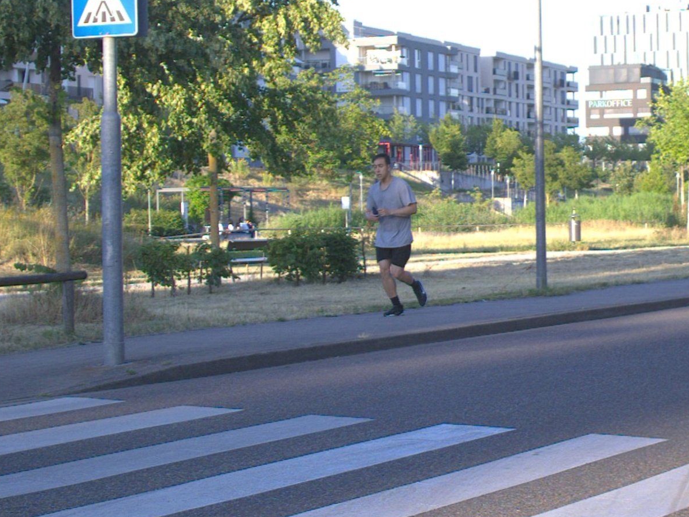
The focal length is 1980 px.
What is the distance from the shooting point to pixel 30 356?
1678 centimetres

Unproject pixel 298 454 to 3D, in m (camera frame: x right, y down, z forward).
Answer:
(-0.26, 1.11, 11.33)

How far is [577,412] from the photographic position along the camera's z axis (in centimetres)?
1339

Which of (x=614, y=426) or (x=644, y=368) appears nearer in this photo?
(x=614, y=426)

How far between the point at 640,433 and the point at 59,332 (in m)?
7.94

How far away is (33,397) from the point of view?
14.3 meters

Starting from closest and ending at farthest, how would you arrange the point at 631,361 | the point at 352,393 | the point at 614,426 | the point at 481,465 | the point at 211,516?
the point at 211,516
the point at 481,465
the point at 614,426
the point at 352,393
the point at 631,361

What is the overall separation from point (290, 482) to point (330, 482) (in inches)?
8.4

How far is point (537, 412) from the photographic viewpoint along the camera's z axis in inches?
528

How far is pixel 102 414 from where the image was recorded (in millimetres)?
13223

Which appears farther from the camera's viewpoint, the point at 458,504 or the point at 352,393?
the point at 352,393

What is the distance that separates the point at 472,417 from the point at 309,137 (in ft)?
64.2

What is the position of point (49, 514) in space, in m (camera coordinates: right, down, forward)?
(-1.40, 1.20, 9.46)

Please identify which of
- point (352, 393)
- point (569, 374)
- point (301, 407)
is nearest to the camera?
point (301, 407)

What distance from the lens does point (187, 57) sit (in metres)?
19.6

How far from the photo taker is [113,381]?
48.9ft

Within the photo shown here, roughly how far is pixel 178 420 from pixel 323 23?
63.4 feet

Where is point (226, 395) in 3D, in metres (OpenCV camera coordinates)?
(-0.85, 0.98, 14.39)

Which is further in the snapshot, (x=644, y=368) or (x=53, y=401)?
(x=644, y=368)

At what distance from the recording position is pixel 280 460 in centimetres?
1114

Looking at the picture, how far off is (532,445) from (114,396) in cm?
376

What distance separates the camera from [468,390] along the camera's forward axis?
14.9 meters

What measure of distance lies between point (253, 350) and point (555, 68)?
956cm
